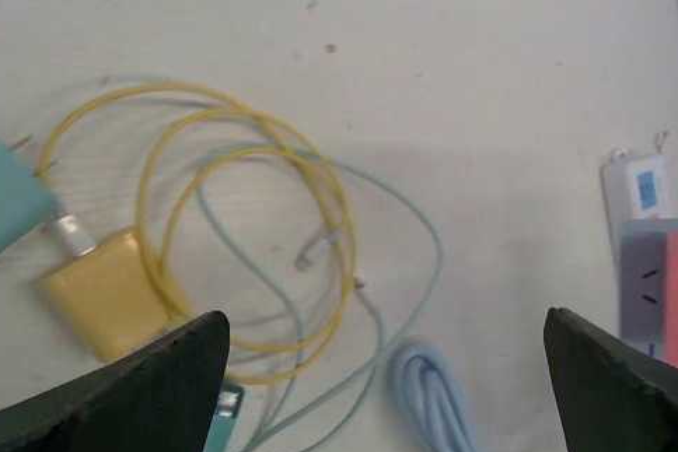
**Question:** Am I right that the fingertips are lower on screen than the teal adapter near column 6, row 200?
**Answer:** yes

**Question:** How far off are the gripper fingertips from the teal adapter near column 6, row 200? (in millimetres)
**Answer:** 149

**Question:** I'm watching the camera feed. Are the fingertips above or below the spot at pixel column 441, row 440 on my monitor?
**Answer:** above

